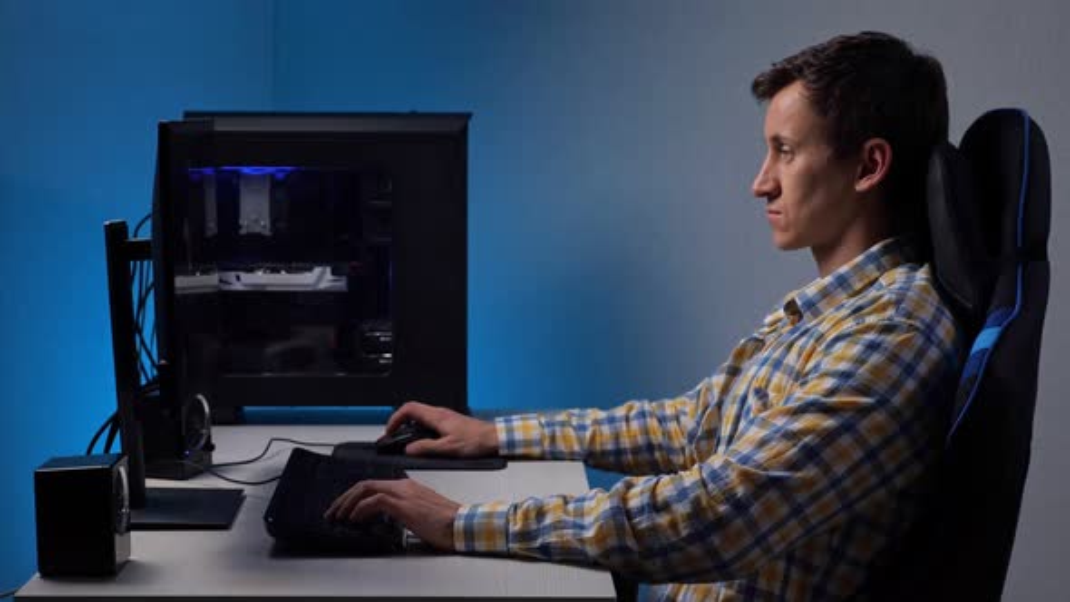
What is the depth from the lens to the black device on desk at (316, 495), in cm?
136.7
